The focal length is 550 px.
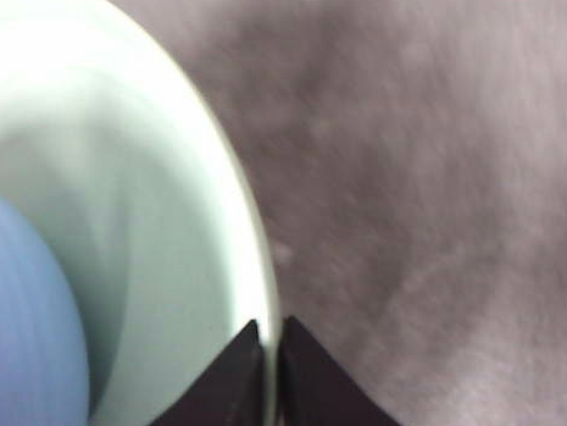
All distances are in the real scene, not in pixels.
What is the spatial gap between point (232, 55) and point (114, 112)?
10.3 cm

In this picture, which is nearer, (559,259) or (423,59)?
(559,259)

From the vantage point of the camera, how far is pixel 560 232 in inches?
6.31

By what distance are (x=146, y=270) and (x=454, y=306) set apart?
0.304 ft

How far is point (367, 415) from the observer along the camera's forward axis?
0.082 meters

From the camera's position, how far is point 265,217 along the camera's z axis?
8.19 inches

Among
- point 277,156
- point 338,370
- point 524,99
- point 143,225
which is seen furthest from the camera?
point 277,156

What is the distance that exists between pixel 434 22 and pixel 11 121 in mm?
145

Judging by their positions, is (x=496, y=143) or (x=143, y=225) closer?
(x=143, y=225)

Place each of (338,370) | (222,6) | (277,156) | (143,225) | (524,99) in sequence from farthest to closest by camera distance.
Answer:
(222,6), (277,156), (524,99), (143,225), (338,370)

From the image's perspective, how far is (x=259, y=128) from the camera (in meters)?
0.221

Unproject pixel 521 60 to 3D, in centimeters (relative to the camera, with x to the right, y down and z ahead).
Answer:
(7.5, -4.8, 17.6)

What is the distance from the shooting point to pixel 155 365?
0.143 metres

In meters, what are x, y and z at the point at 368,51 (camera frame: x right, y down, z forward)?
(0.032, -0.060, 0.205)

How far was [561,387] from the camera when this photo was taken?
5.99 inches

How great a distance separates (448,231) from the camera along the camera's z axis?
6.92 inches

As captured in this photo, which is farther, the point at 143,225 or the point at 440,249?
the point at 440,249

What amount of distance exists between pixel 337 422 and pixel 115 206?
9.5 centimetres

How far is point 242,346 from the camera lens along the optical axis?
0.349 feet

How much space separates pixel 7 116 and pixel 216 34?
0.108 meters

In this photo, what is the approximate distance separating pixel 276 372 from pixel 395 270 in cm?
8.2

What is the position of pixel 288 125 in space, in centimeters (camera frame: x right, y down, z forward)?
(0.2, -3.4, 21.4)

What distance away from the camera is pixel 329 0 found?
0.219 metres
